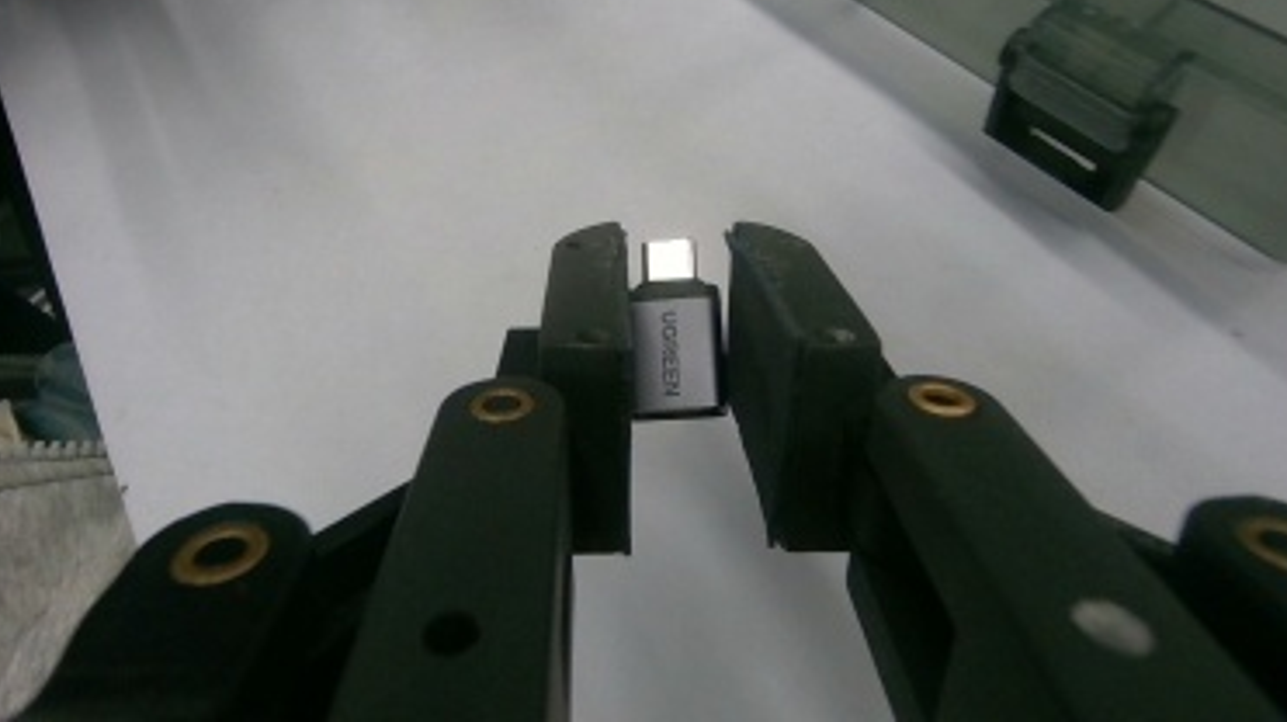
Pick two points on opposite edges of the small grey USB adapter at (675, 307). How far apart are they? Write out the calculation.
Real span ≈ 2.3 cm
Edge pixels: (673, 240), (680, 413)
Span in the image = √((680 − 673)² + (413 − 240)²) = 173 px
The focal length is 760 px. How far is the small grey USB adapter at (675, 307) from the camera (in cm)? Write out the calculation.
Distance from the camera = focal length × real span / span in the image = 760 × 2.3 / 173 = 10.1 cm
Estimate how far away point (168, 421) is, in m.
0.180
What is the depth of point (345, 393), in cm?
16.7
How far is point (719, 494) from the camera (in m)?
0.133
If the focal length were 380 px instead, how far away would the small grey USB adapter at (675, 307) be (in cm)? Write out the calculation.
Distance from the camera = focal length × real span / span in the image = 380 × 2.3 / 173 = 5.1 cm
